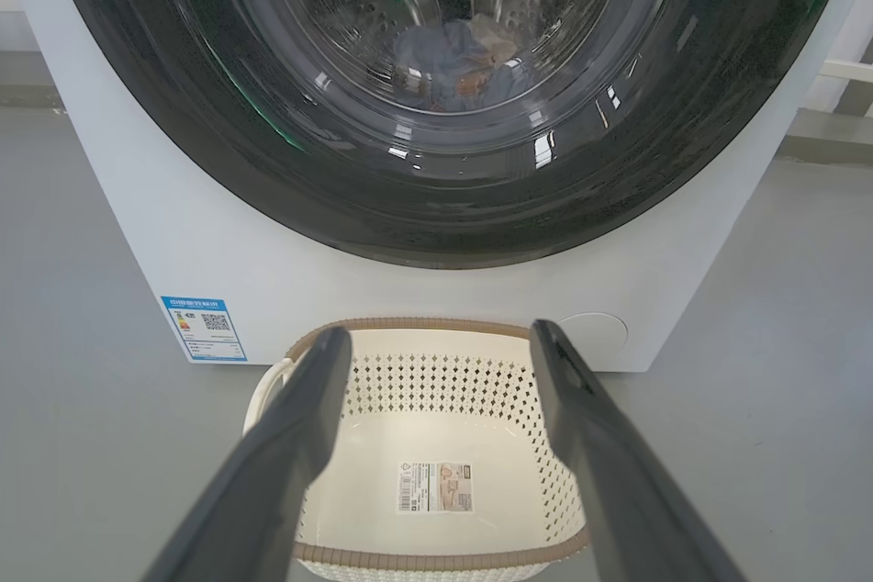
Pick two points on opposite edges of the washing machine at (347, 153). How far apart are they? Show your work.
True span ≈ 56.3 cm
Endpoints: (86, 153), (773, 153)
Span in pixels = 773 − 86 = 687 px
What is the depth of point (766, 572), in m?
0.416
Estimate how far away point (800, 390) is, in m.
0.591
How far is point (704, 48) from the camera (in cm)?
28.9
